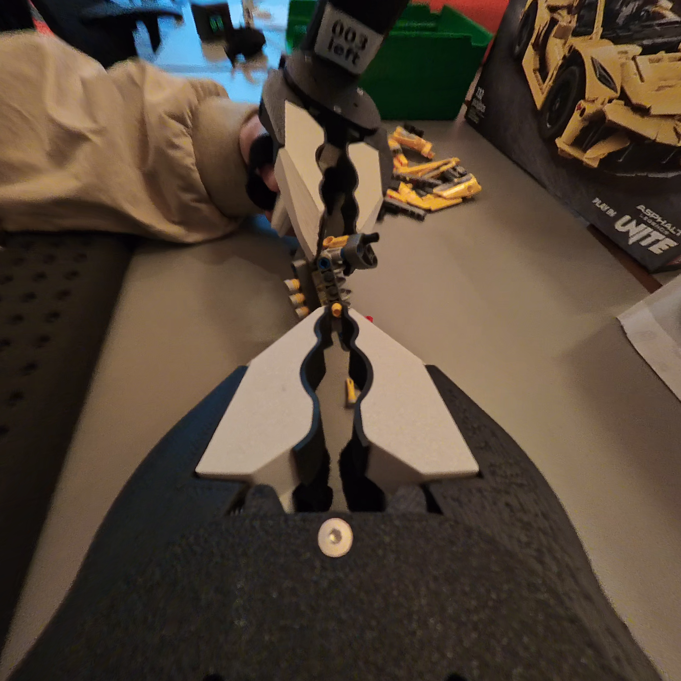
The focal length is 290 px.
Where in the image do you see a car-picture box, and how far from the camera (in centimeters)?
(589, 110), 31.8 centimeters

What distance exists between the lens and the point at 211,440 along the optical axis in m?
0.07

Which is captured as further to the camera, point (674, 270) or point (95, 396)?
point (674, 270)

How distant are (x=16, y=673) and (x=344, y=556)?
0.05 metres

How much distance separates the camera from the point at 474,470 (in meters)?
0.06

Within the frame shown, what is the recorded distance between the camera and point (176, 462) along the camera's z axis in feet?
0.22

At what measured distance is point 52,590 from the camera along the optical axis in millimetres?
146

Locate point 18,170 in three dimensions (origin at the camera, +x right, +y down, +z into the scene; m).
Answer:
(-0.267, -0.141, 0.237)

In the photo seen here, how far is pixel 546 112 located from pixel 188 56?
698 millimetres

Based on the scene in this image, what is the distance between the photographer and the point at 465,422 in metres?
0.07

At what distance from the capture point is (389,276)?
281 mm

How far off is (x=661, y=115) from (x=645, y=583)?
1.260ft

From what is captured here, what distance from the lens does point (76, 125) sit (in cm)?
23.2

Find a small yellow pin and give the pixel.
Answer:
[335, 309]

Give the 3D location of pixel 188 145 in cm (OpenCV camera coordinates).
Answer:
(-13.4, -17.2, 25.2)

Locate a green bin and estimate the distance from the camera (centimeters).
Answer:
[416,73], 42.5 centimeters

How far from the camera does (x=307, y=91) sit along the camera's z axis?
0.590ft

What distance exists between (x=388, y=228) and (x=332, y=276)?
20.4cm

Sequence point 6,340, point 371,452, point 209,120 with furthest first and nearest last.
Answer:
point 209,120 > point 6,340 > point 371,452

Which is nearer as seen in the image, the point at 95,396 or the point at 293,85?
the point at 293,85
